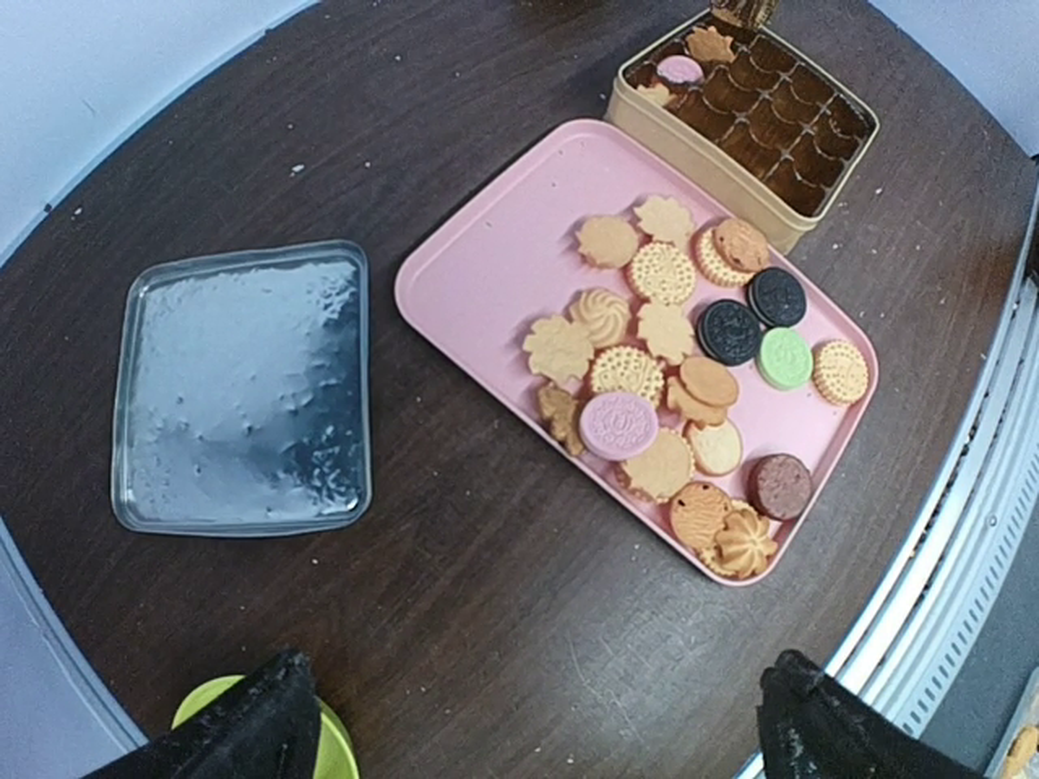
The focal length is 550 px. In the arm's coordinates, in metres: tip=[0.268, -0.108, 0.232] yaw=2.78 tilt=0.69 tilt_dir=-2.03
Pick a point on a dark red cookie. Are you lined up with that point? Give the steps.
Dark red cookie: at (781, 479)
Where the gripper would land, going straight down: (509, 594)
Error right in the picture: about 0.171 m
Error up in the picture: about 0.067 m
Picture right, in the arm's axes = (cos(yaw), sin(yaw)) = (cos(2.78), sin(2.78)) = (-0.935, 0.354)
Picture up, in the arm's axes = (-sin(yaw), cos(yaw)) = (-0.354, -0.935)
Move = error right * picture right + error up * picture up = 0.171 * (-0.935, 0.354) + 0.067 * (-0.354, -0.935) = (-0.184, -0.002) m
Target = tip + move = (0.268, -0.108) + (-0.184, -0.002) = (0.084, -0.110) m
Distance to move = sqrt((-0.184)^2 + (-0.002)^2) = 0.184 m
Lined up (within 0.02 m)? 0.184 >= 0.02, so no
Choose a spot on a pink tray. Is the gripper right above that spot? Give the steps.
Pink tray: at (504, 266)
Where the gripper would land, going straight down: (509, 594)
Error right in the picture: about -0.007 m
Error up in the picture: about 0.208 m
Picture right, in the arm's axes = (cos(yaw), sin(yaw)) = (cos(2.78), sin(2.78)) = (-0.935, 0.354)
Picture up, in the arm's axes = (-sin(yaw), cos(yaw)) = (-0.354, -0.935)
Move = error right * picture right + error up * picture up = -0.007 * (-0.935, 0.354) + 0.208 * (-0.354, -0.935) = (-0.067, -0.197) m
Target = tip + move = (0.268, -0.108) + (-0.067, -0.197) = (0.201, -0.305) m
Distance to move = sqrt((-0.067)^2 + (-0.197)^2) = 0.208 m
Lined up (within 0.02 m)? 0.208 >= 0.02, so no
